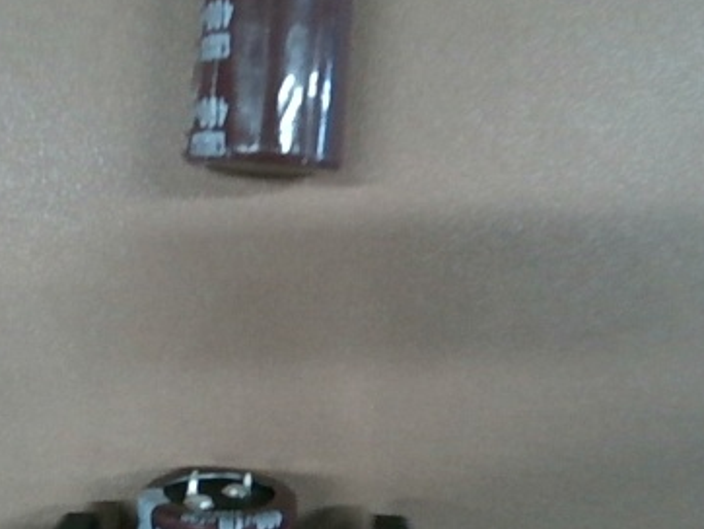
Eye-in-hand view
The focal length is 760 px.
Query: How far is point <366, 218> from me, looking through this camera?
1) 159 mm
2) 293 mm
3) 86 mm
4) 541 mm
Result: 1
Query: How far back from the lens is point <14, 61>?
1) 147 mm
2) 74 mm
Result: 1
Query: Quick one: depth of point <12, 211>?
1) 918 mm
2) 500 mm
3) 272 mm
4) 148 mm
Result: 4
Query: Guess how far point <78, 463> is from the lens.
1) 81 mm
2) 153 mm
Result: 2
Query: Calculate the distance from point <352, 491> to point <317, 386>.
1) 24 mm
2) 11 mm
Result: 1
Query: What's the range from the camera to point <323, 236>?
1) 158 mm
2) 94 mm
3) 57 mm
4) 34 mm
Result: 1
